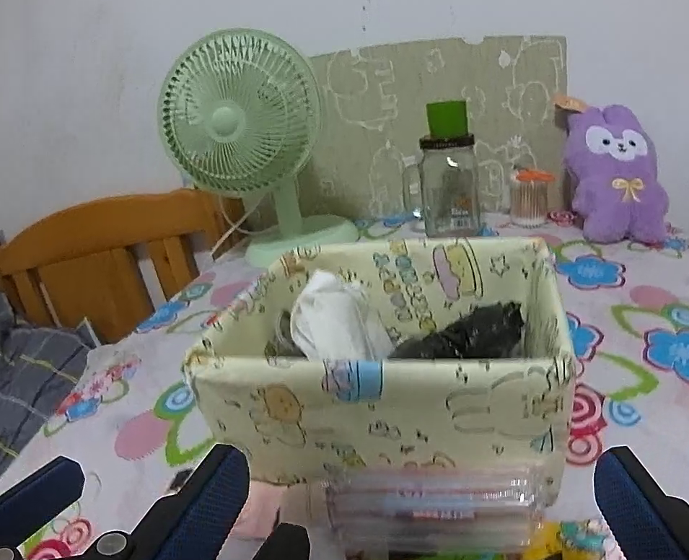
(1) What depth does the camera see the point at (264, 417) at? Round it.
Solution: 0.22 metres.
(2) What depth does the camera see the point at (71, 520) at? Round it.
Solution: 0.25 metres.
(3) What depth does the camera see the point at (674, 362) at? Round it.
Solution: 0.27 metres.
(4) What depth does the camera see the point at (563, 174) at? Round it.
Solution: 0.62 metres.
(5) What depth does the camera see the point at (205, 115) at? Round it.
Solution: 0.49 metres.
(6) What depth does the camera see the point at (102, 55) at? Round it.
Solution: 0.73 metres.
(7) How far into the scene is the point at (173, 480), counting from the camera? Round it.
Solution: 0.27 metres.
